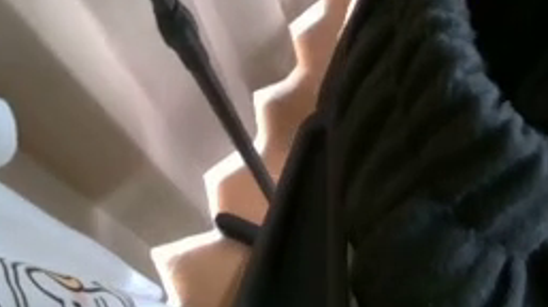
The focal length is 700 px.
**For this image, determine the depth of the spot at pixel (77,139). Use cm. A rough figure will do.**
Maybe 99 centimeters.

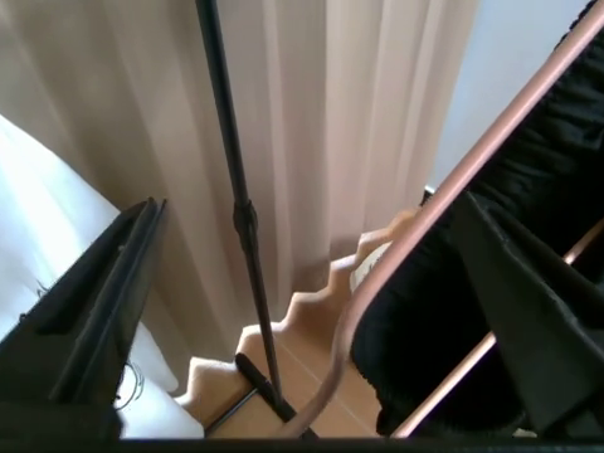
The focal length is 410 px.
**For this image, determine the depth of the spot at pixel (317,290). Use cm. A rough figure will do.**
Maybe 143 centimeters.

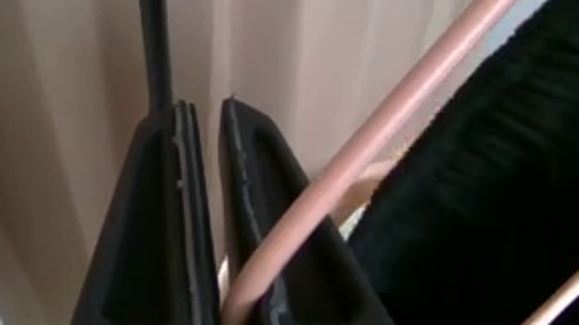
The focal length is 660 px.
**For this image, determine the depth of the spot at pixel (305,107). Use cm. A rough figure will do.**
Maybe 117 centimeters.

